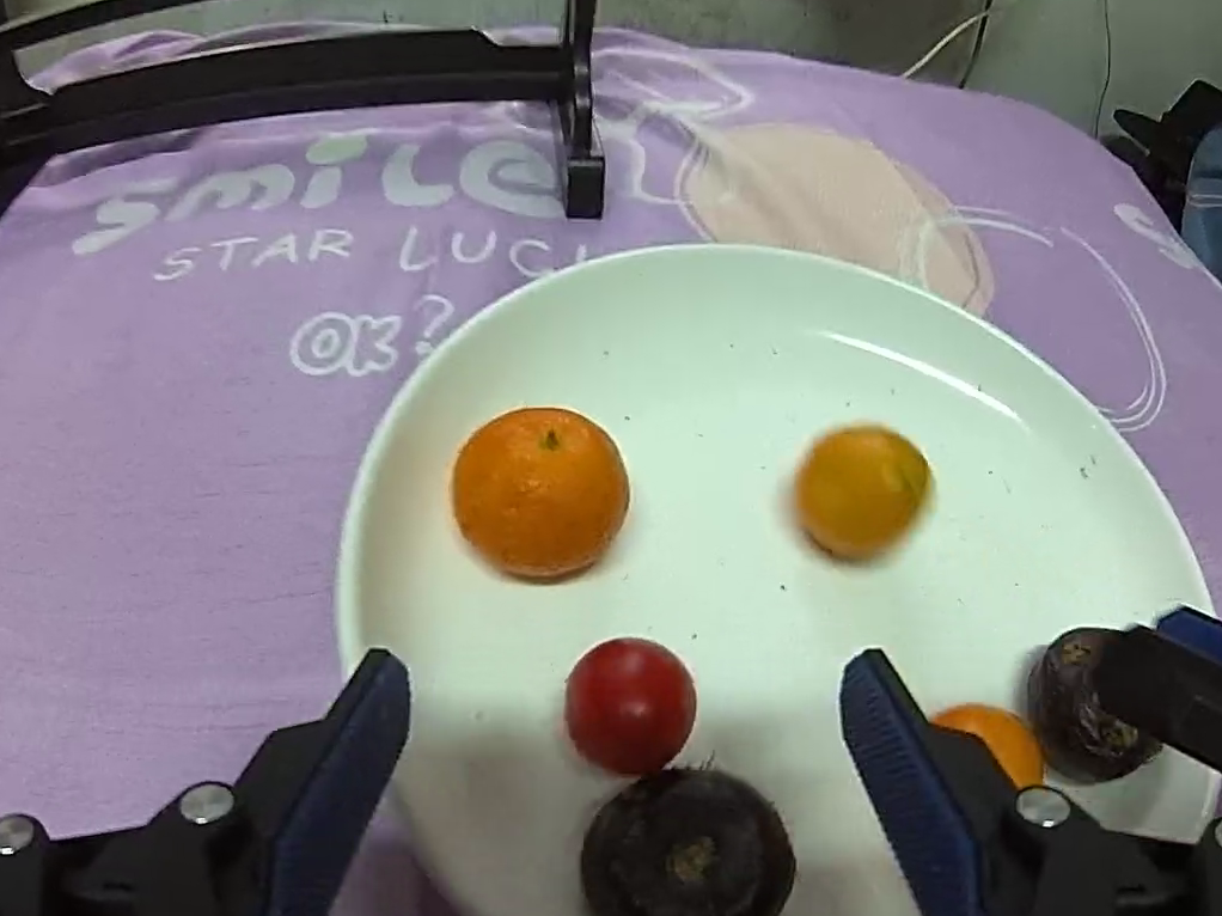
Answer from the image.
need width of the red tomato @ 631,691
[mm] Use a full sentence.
Width-wise, the red tomato @ 631,691 comes in at 27 mm.
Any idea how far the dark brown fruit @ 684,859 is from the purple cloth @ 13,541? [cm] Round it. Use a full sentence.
distance from the dark brown fruit @ 684,859 to the purple cloth @ 13,541 is roughly 21 cm
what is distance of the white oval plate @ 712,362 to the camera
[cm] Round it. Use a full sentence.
Along the camera's viewing axis, the white oval plate @ 712,362 is 25 cm out.
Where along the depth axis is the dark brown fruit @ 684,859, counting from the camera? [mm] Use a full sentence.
In camera coordinates, the dark brown fruit @ 684,859 has a depth of 126 mm.
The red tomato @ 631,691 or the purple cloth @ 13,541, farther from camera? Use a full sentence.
Comparing how far the red tomato @ 631,691 and the purple cloth @ 13,541 are from the camera, the farther is the purple cloth.
